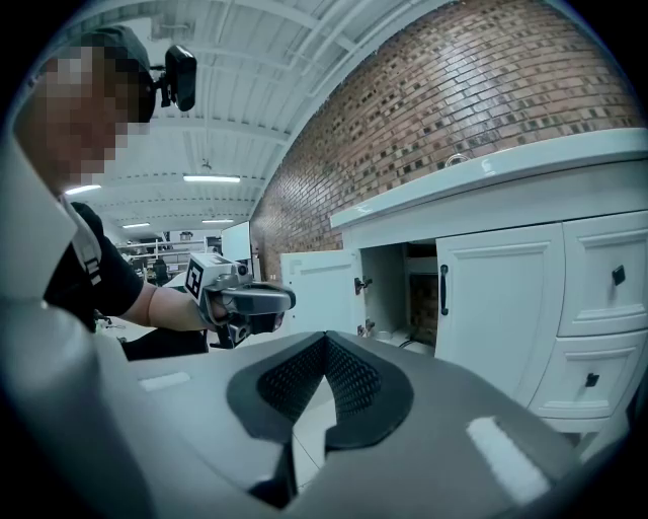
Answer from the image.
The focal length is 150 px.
Kindly provide the distance between the surface at (314, 138) and the surface at (259, 195).
They're about 2.72 m apart.
Kindly provide the distance between the surface at (264, 248) and the surface at (305, 162).
They're about 2.45 m apart.
Kindly provide the distance between the surface at (298, 166) and the surface at (409, 237).
They're about 2.05 m apart.
Out of the surface at (409, 237) and the surface at (305, 162), which is closer in?
It looks like the surface at (409, 237) is nearer.
Between the surface at (314, 138) and the surface at (259, 195), which is nearer the lens?
The nearer one is the surface at (314, 138).
Tell me the distance from the viewpoint to the surface at (269, 264).
3.31 m from the camera.
